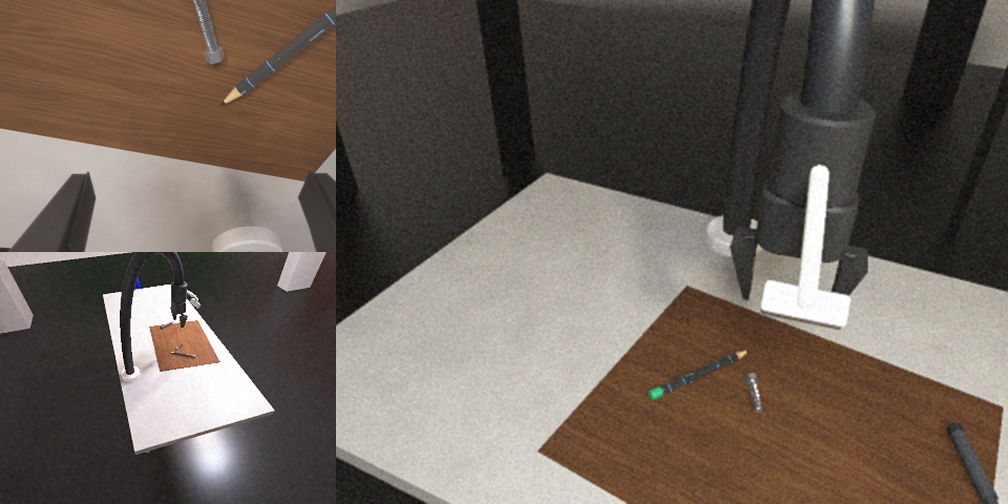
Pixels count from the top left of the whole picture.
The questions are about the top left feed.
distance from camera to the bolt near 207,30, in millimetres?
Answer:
210 millimetres
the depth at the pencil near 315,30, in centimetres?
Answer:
20.9 centimetres
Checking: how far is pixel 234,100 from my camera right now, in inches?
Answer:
10.1 inches
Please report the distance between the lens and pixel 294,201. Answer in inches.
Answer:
13.9 inches
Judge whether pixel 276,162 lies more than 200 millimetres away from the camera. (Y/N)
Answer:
Y
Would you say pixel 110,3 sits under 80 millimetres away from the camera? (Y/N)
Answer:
N
